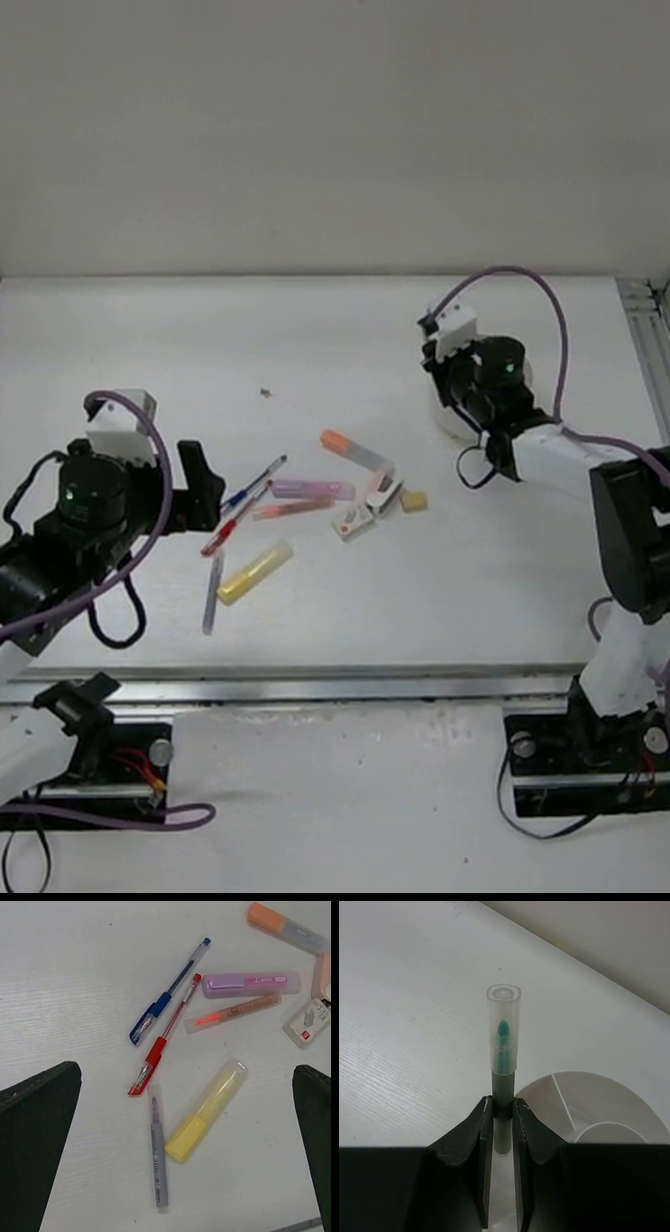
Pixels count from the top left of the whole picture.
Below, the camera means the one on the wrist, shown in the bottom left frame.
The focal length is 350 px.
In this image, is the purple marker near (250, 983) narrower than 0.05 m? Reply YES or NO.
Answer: YES
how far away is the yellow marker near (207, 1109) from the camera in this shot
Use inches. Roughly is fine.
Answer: 14 in
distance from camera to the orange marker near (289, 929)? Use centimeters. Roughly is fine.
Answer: 42 cm
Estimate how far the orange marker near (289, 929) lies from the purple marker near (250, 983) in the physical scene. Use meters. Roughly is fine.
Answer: 0.09 m
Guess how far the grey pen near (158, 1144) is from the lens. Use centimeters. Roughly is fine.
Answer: 33 cm
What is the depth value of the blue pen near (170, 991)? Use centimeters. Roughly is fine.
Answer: 38 cm
